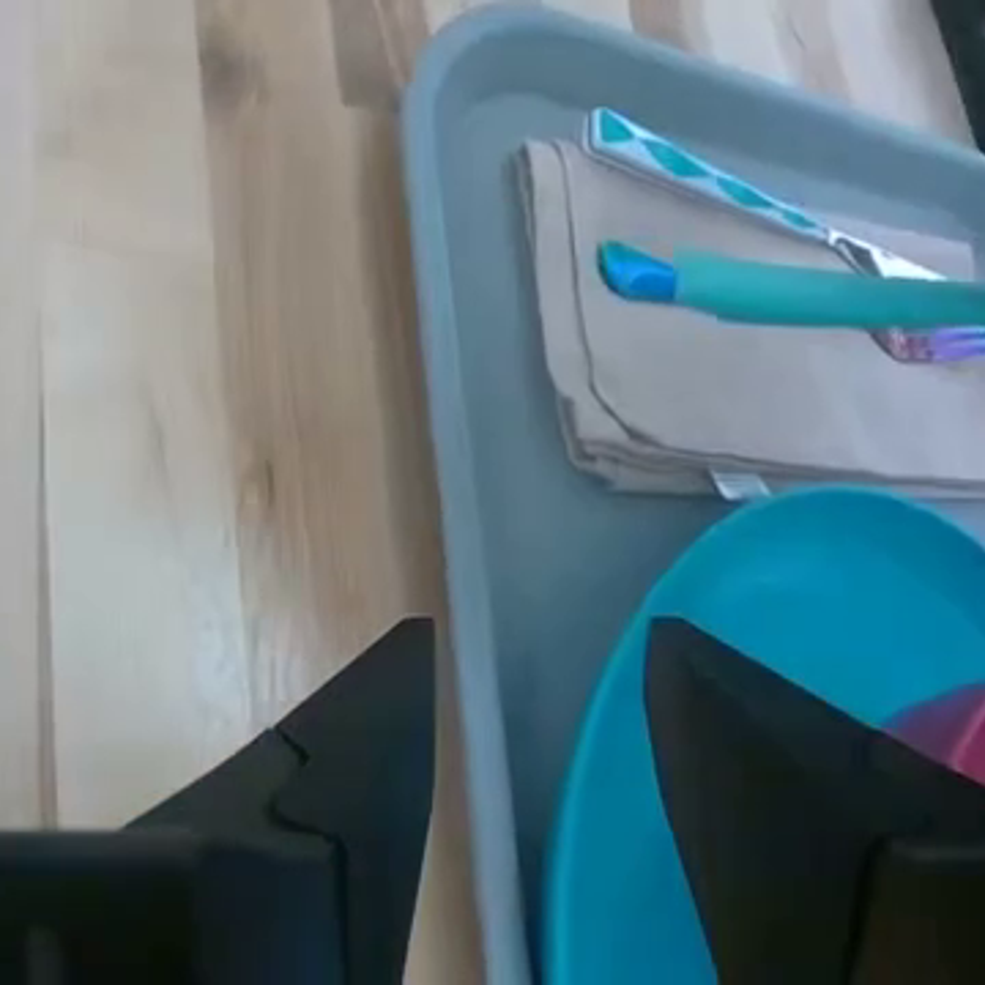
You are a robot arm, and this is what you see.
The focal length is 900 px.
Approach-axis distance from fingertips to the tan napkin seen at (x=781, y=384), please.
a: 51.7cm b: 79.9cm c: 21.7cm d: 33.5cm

c

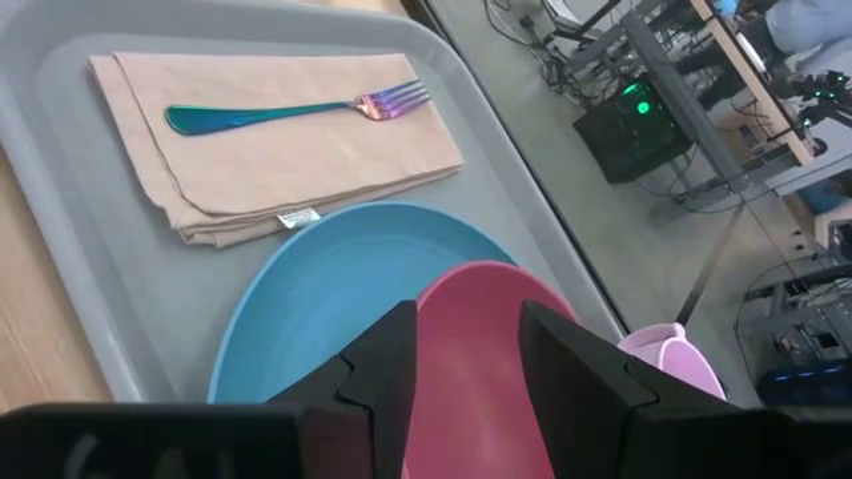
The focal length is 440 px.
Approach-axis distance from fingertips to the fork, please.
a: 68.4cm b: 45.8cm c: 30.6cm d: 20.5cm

d

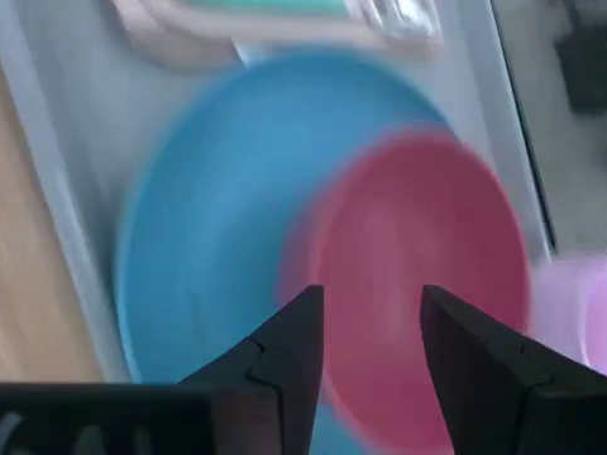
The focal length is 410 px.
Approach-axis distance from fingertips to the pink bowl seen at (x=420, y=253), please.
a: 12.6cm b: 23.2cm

a

